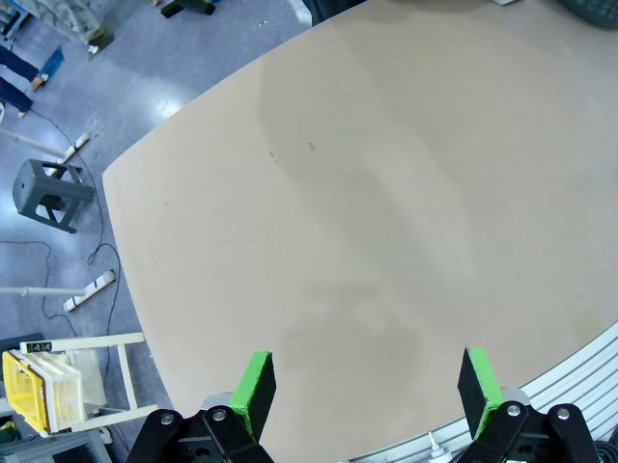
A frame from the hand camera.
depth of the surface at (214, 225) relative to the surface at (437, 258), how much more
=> 3.7 inches
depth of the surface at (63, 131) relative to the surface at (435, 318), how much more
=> 62.6 inches
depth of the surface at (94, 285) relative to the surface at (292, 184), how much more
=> 46.8 inches
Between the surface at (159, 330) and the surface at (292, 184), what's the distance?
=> 12.0 inches
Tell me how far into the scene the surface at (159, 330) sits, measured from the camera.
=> 19.7 inches
